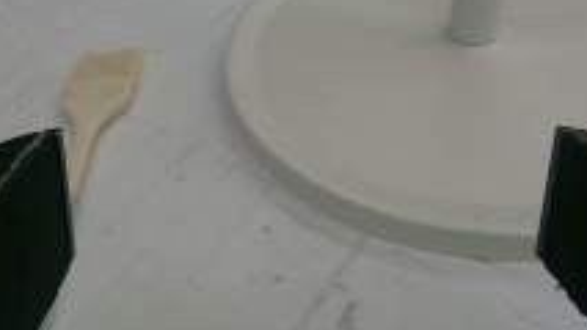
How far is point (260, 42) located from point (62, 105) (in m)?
0.092

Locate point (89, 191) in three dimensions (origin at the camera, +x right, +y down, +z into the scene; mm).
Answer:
(-77, 10, 221)

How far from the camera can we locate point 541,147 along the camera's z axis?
0.666ft

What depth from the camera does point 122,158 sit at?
23.2 cm

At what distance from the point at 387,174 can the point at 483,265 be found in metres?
0.040

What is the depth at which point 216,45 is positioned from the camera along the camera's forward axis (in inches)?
11.13

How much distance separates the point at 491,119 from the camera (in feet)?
0.705

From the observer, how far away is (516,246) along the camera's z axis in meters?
0.183

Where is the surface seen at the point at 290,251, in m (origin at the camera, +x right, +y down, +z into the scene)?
(-0.001, 0.028, 0.195)

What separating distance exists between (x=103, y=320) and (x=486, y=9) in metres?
0.180

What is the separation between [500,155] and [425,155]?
0.077ft

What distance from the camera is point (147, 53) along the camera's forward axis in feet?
0.929

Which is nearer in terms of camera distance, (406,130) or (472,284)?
(472,284)

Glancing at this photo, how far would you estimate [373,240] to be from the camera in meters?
0.196

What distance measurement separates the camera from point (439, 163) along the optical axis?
0.202 m

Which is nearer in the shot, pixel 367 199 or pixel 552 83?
pixel 367 199

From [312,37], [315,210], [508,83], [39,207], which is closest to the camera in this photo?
[39,207]

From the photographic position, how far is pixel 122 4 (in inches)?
12.61

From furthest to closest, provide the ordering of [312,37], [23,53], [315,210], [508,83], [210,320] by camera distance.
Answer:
[23,53] → [312,37] → [508,83] → [315,210] → [210,320]

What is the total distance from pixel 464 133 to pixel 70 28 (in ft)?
0.690

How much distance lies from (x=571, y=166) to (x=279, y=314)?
10.4 cm

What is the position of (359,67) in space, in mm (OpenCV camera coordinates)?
(26, -40, 243)

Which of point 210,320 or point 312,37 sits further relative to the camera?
point 312,37
